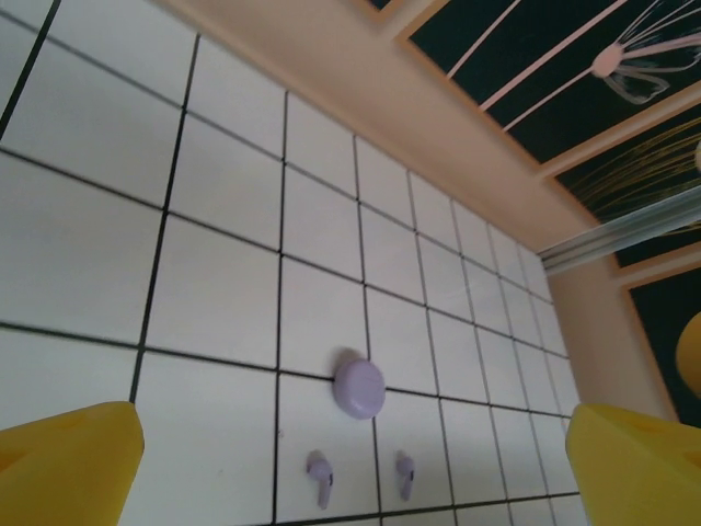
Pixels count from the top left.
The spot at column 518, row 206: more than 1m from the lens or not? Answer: no
